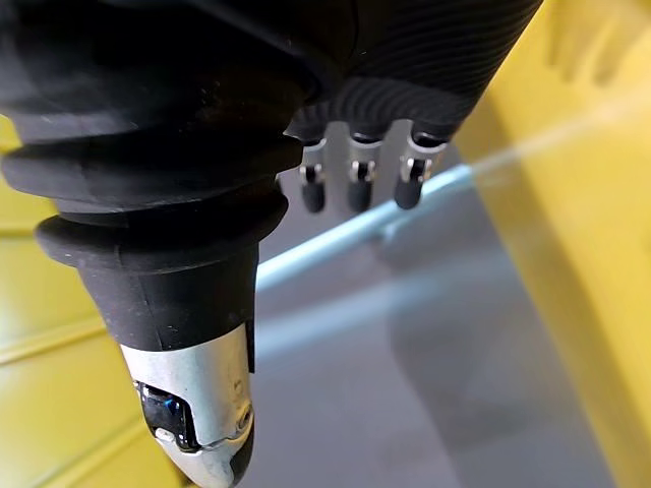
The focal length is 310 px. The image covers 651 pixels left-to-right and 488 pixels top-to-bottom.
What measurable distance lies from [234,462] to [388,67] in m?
0.128

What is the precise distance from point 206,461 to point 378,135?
14.9 centimetres

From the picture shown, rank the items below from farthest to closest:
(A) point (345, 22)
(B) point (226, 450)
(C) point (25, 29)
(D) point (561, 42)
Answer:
(D) point (561, 42)
(B) point (226, 450)
(A) point (345, 22)
(C) point (25, 29)

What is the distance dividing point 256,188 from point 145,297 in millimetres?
33

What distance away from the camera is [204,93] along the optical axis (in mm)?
49

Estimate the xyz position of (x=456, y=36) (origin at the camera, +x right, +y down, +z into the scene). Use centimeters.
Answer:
(3.5, -5.6, 7.8)

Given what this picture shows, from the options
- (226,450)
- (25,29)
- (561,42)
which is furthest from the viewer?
(561,42)

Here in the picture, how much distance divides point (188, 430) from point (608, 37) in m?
0.327

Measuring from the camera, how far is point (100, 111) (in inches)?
1.73

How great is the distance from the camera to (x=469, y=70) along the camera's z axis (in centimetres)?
9.0

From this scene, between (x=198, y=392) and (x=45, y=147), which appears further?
(x=198, y=392)

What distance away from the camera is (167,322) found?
69mm

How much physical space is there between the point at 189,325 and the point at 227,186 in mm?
35

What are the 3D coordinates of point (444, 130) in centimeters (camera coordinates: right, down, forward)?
(5.3, -5.4, 13.2)

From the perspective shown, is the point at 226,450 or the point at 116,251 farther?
the point at 226,450

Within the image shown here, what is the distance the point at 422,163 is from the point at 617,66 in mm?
169

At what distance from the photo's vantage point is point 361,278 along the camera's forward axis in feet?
1.733

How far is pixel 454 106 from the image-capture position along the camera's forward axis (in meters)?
0.104

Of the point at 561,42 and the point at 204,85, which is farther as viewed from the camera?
the point at 561,42

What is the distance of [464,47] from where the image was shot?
0.267ft

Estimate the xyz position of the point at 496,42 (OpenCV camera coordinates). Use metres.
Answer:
(0.048, -0.058, 0.082)

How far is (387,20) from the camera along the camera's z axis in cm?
7.2

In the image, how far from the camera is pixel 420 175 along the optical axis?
177mm
